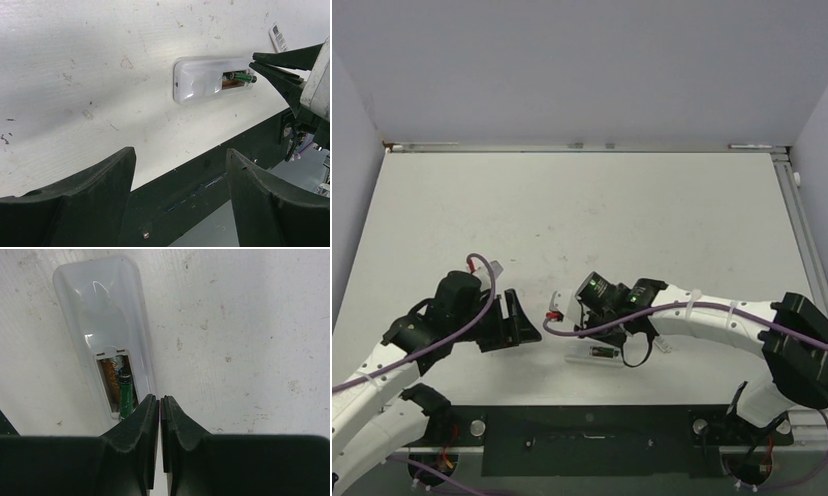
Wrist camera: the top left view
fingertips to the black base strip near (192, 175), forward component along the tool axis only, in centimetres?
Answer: Depth-wise, along the approach, the black base strip near (192, 175) lies in front of the fingers by 7.1 centimetres.
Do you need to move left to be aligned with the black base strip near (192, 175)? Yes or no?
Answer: no
